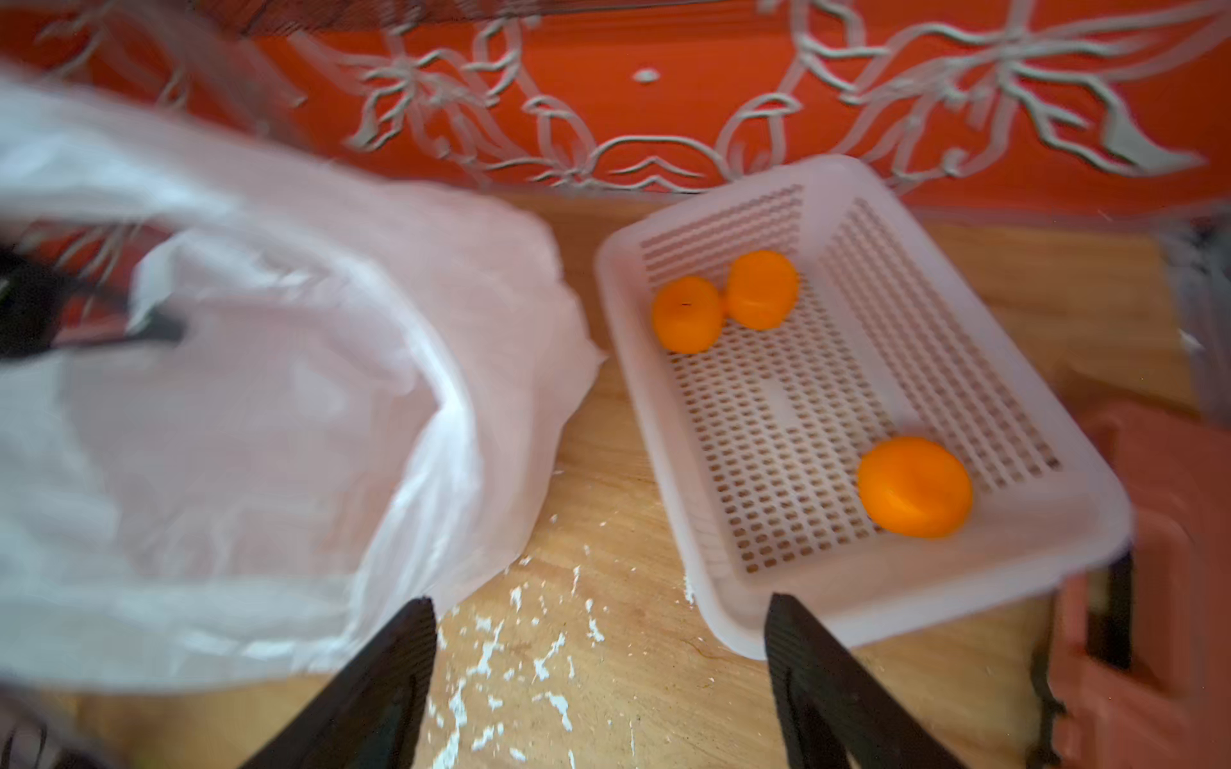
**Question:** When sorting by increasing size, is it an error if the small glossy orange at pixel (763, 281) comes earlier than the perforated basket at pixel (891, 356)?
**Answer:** no

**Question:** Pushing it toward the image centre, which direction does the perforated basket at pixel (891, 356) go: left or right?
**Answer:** left

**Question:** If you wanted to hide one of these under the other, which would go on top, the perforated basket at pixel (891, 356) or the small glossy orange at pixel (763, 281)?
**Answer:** the perforated basket

